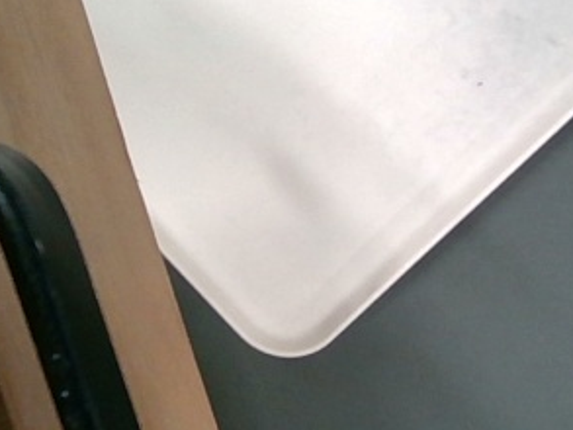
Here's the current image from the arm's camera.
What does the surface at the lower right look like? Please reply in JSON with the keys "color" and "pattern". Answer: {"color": "dark grey", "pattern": "plain"}
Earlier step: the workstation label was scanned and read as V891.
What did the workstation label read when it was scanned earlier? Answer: The workstation label read V891.
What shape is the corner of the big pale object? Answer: Smoothly rounded
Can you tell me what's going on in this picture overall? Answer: A pale, tray-like object with a raised rim fills much of the view, with one of its corners pointing downward over a dark grey surface. On the left, a wood-coloured strip runs down the frame, with a black curved piece at the very edge.
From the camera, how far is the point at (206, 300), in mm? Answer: 422 mm.
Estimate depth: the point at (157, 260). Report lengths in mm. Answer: 230 mm.
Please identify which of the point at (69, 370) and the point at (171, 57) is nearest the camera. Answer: The point at (69, 370).
